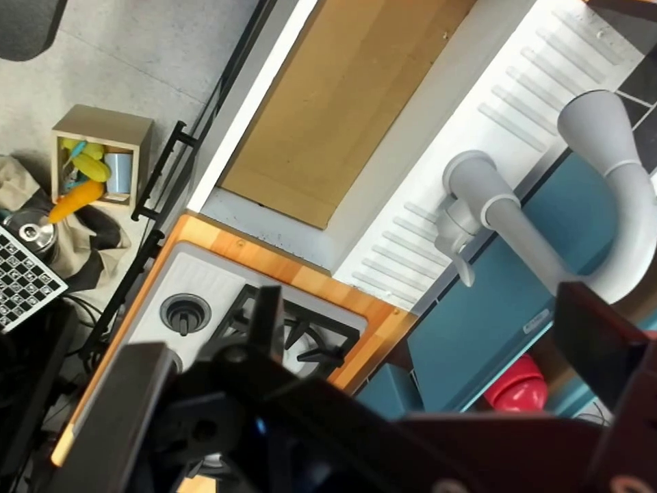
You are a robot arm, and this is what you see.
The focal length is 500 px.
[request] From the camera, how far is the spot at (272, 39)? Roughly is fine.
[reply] Around 44 cm
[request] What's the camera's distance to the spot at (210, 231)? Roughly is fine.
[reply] Around 48 cm
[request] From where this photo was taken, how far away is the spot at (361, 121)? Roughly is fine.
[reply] Around 55 cm
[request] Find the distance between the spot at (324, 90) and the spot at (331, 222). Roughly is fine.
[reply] Around 16 cm
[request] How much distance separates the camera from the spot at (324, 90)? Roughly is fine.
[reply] Around 52 cm
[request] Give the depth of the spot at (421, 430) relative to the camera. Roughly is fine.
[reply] Around 9 cm
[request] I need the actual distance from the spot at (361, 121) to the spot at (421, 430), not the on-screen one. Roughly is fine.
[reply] Around 49 cm
